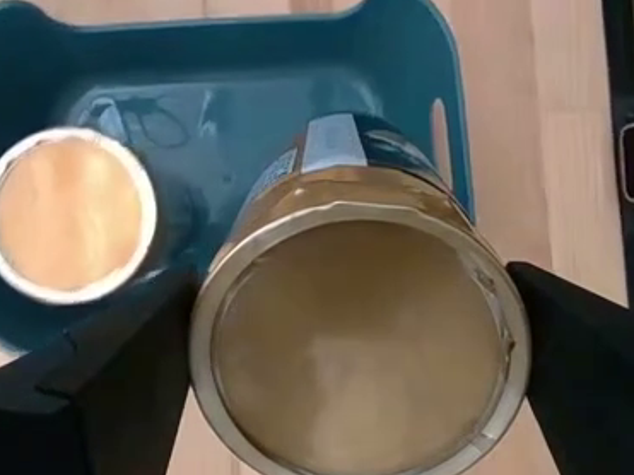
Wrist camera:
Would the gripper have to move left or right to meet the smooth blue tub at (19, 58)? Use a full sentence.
Aligning the TCP with the smooth blue tub at (19, 58) requires a shift to the left.
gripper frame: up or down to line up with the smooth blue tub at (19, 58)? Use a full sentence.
For pointing at the smooth blue tub at (19, 58), the required vertical shift in the tool frame is up.
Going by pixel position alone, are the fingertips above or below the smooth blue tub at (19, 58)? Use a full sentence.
In the photo, the fingertips are below the smooth blue tub at (19, 58).
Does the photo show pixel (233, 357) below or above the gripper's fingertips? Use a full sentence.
In the photo, pixel (233, 357) is below the gripper's fingertips.
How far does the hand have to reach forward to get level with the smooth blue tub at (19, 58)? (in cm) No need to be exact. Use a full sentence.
Moving straight along its axis, the tool tip reaches the level of the smooth blue tub at (19, 58) after 15 cm.
